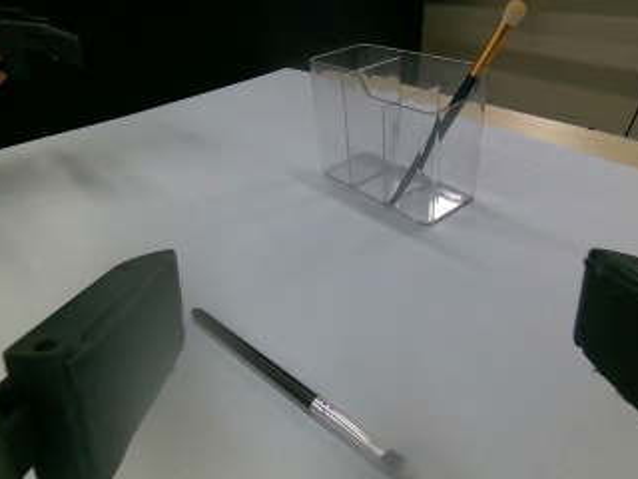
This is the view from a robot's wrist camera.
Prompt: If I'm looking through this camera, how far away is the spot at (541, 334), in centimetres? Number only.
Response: 21.9

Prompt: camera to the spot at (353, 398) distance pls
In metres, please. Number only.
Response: 0.204

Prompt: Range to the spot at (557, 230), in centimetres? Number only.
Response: 28.8

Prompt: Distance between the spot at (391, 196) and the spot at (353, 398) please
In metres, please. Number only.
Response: 0.166

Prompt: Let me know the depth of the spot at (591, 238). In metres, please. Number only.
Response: 0.277

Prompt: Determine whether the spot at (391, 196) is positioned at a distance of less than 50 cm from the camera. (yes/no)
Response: yes

